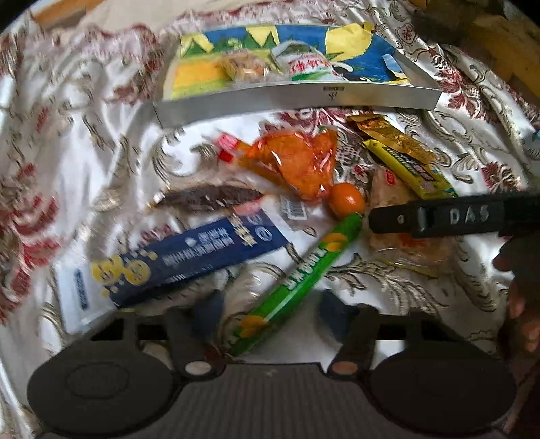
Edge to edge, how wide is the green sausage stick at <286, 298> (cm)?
Roughly 1.7 centimeters
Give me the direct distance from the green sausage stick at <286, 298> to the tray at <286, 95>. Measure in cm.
Roughly 19.4 centimeters
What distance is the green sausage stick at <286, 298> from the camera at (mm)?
Roughly 154 millimeters
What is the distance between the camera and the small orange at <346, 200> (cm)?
Roughly 19.6 centimeters
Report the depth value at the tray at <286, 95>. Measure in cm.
Roughly 22.5 centimeters
